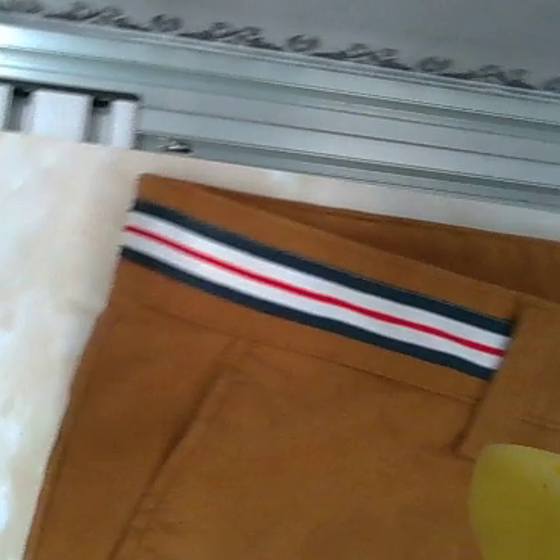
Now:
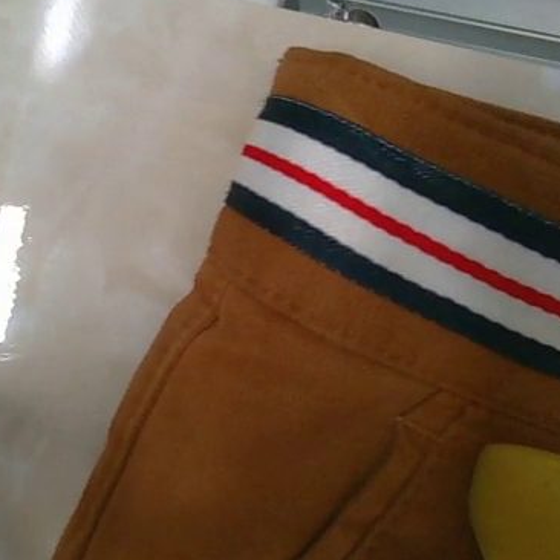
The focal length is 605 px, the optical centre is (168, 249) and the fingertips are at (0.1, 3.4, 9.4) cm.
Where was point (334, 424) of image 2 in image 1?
[192, 363]
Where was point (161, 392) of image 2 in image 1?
[98, 362]
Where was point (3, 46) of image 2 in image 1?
out of view
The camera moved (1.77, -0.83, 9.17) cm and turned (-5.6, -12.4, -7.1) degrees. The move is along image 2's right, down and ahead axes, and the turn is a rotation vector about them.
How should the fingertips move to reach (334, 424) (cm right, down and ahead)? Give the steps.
Match in image 1: (192, 363)
Lens distortion: small
Without the rotation = (192, 363) rotated by (5.6, 12.4, 7.1) degrees = (314, 315)
Parallax in y = 315 - 424 = -109 px
Pixels from centre = 315 - 249 = 66 px
Depth = (focal length × move down - pixels from centre × move ahead) / parallax = (605 × (-0.83) - 66 × 9.17) / (-109) = (-502.15 - 605.22) / (-109) = -1107.37 / (-109) = 10.2 cm
Right of the camera = (x - centre x) × depth / focal length = (334 - 168) × 10.2 / 605 = 2.8 cm
Down from the camera = (y - centre y) × depth / focal length = (424 - 249) × 10.2 / 605 = 3.0 cm
Offset = (right, down, depth) - fingertips = (2.8, 3.0, 10.2) - (0.1, 3.4, 9.4) = (2.7, -0.4, 0.8) cm
If I closed now, would that point be between the fingertips? maybe
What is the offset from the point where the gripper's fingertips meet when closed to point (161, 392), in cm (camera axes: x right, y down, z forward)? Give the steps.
Match in image 1: (98, 362)
Lens distortion: small
Without the rotation = (98, 362) rotated by (5.6, 12.4, 7.1) degrees = (220, 300)
Parallax in y = 300 - 392 = -92 px
Pixels from centre = 300 - 249 = 51 px
Depth = (focal length × move down - pixels from centre × move ahead) / parallax = (605 × (-0.83) - 51 × 9.17) / (-92) = (-502.15 - 467.67) / (-92) = -969.82 / (-92) = 10.5 cm
Right of the camera = (x - centre x) × depth / focal length = (161 - 168) × 10.5 / 605 = -0.1 cm
Down from the camera = (y - centre y) × depth / focal length = (392 - 249) × 10.5 / 605 = 2.5 cm
Offset = (right, down, depth) - fingertips = (-0.1, 2.5, 10.5) - (0.1, 3.4, 9.4) = (-0.2, -0.9, 1.1) cm
If I closed now, would that point be between the fingertips? maybe
